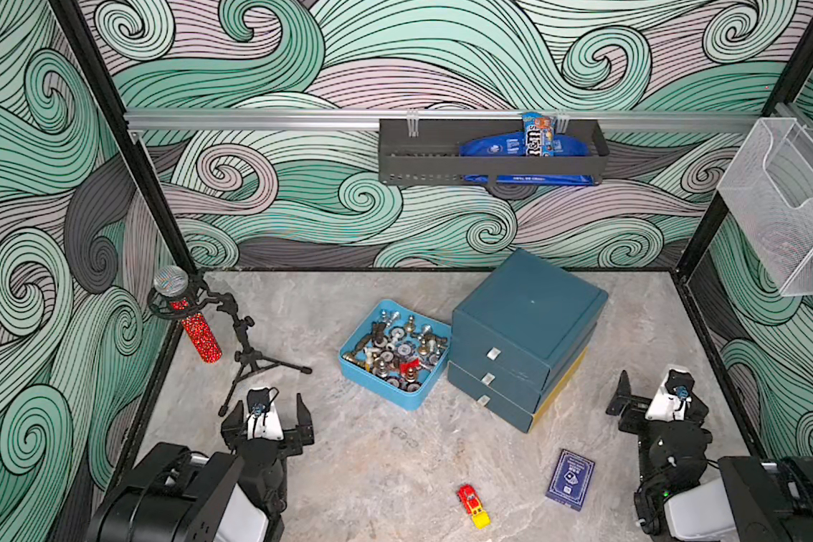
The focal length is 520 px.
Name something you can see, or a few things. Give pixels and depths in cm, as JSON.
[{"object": "blue snack packet", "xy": [501, 143], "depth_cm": 94.9}, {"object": "blue playing card box", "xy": [571, 477], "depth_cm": 89.0}]
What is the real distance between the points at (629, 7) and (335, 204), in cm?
65.4
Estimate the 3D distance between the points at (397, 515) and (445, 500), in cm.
8.5
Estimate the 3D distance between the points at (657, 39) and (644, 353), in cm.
58.8
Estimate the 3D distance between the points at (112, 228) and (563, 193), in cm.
90.5
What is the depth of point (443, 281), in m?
1.22
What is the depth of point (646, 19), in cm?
85.9
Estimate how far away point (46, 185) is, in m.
0.80
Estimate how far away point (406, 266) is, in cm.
126.6
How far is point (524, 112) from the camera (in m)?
0.97
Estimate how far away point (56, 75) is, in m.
0.83
